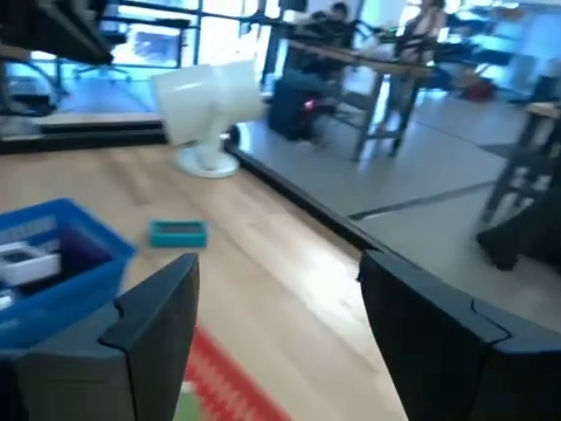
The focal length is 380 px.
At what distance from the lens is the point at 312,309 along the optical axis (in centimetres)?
36.8

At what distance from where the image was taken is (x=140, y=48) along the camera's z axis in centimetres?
389.2

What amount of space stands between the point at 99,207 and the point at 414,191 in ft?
9.95

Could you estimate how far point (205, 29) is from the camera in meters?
3.96

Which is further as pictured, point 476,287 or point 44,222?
point 476,287

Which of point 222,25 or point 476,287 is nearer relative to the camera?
point 476,287

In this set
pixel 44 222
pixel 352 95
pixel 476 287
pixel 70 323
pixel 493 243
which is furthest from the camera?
pixel 352 95

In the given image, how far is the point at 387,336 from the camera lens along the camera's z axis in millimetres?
92

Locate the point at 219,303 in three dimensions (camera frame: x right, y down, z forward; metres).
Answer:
(-0.057, 0.085, 0.347)

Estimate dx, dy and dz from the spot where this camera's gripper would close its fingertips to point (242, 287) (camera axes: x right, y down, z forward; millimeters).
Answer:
(-40, 57, 264)

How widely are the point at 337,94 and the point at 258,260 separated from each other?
3.40m

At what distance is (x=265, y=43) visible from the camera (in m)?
3.66

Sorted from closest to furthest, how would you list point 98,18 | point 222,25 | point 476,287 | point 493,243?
point 98,18, point 476,287, point 493,243, point 222,25

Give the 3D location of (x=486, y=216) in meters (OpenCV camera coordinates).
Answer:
(1.604, 0.050, 3.075)

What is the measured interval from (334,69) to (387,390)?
3.55 metres

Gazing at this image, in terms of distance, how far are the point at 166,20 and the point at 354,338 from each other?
4271mm

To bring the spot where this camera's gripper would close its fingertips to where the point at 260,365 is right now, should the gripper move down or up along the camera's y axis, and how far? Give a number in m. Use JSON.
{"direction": "down", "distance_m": 0.102}

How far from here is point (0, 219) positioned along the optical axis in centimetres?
29.9

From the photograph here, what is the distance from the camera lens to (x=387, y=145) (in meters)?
4.19

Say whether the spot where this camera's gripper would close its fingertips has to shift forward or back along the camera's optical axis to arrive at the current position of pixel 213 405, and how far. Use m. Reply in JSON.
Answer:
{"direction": "forward", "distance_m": 0.115}

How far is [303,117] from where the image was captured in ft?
11.80

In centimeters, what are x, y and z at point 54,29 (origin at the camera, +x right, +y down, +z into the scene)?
(-18.9, -15.1, 30.3)

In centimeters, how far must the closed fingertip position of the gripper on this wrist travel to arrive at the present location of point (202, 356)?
17.5

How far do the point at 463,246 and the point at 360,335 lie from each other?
2476 millimetres

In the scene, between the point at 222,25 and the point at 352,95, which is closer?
the point at 352,95

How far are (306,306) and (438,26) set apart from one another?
3.46 metres

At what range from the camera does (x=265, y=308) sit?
0.35m
